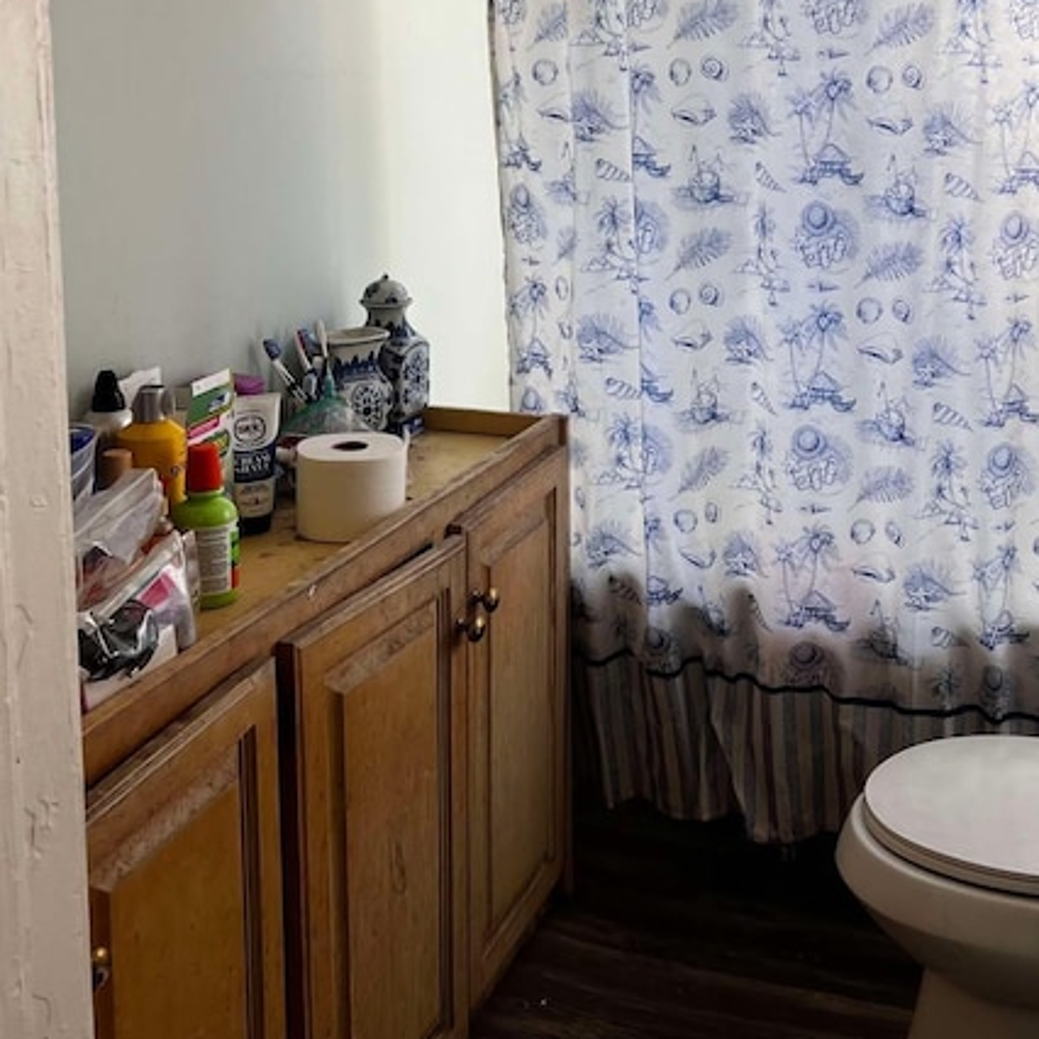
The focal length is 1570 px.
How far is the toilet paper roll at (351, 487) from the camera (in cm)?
180.2
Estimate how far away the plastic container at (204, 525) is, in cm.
156.9
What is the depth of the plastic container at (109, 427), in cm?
163.1
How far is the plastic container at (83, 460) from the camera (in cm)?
148.0
